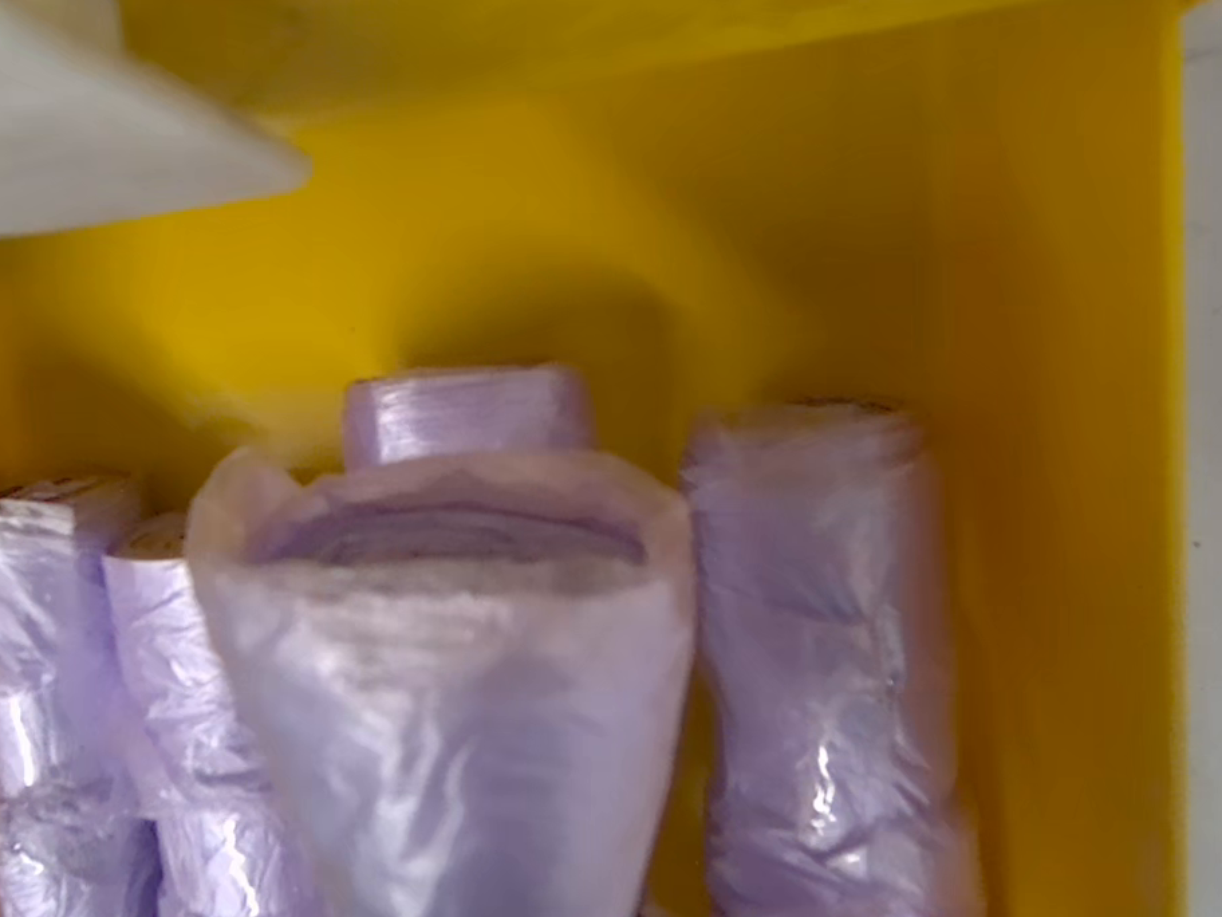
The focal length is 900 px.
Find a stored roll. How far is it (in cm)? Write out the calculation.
Pixel: (433, 409)
Endpoints: (343, 423), (588, 401)
Apparent size = √((588 - 343)² + (423 - 401)²) = 246 px
Physical size ≈ 3.9 cm
Distance = focal length × physical size / apparent size = 900 × 3.9 / 246 = 14.3 cm
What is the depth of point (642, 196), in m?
0.154
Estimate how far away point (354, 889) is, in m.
0.063
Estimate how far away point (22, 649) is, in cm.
15.0
